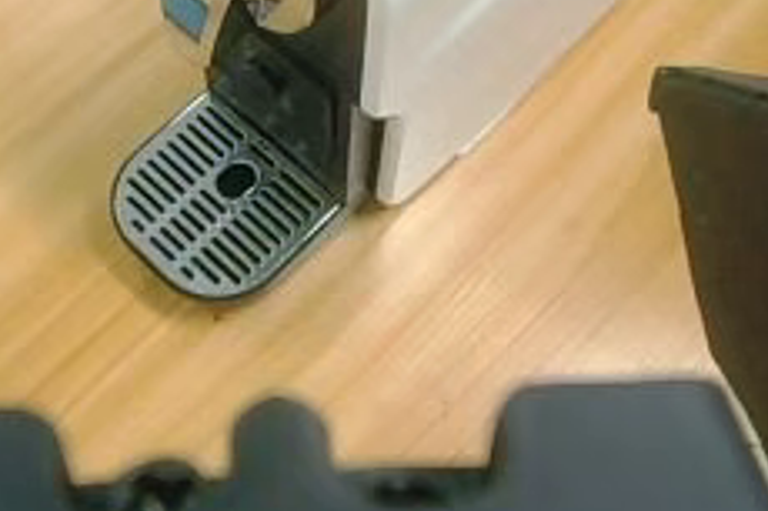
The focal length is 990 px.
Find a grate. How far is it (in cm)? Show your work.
Pixel: (215, 202)
Opposite edges: (148, 144), (283, 269)
Size in pixels = sqrt((283 - 148)**2 + (269 - 144)**2) = 184 px
Actual size ~ 8.2 cm
Distance = focal length * actual size / size in pixels = 990 * 8.2 / 184 = 44.1 cm
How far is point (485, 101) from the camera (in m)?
0.421
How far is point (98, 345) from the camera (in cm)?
42.2
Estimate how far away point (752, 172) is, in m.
0.101
